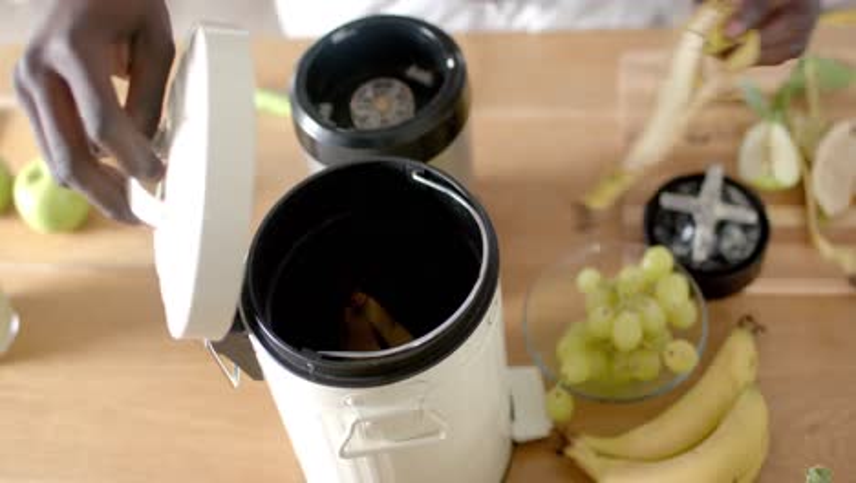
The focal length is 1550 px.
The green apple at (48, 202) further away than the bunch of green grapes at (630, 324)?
Yes.
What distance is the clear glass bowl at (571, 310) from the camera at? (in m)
1.189 meters.
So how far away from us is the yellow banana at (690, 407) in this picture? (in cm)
110.6 centimeters.
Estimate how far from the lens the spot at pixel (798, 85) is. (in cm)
126.4 centimeters.
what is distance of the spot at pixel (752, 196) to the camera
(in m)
1.187 meters.
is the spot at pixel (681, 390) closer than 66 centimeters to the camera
No.
